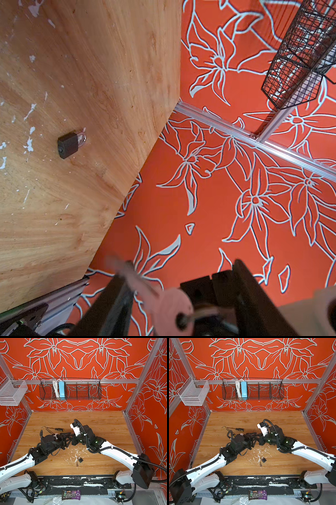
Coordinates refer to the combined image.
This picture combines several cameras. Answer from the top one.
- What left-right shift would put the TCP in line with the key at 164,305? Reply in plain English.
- I need to move sideways to line up with the key at 164,305, and the move is 6 mm to the left.
